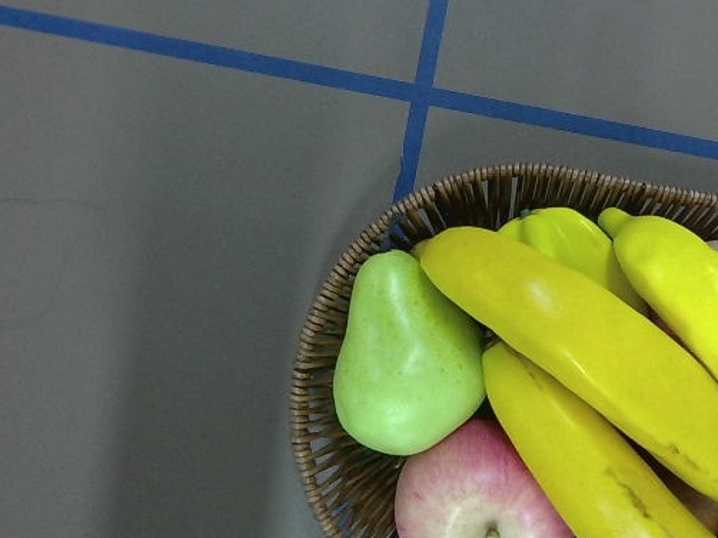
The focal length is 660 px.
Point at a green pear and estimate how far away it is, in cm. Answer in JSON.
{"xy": [408, 355], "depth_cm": 28.4}
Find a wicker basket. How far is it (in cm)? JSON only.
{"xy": [335, 478], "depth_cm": 32.1}
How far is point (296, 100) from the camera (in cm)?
35.6
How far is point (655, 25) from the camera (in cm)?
36.8
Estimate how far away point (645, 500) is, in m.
0.251
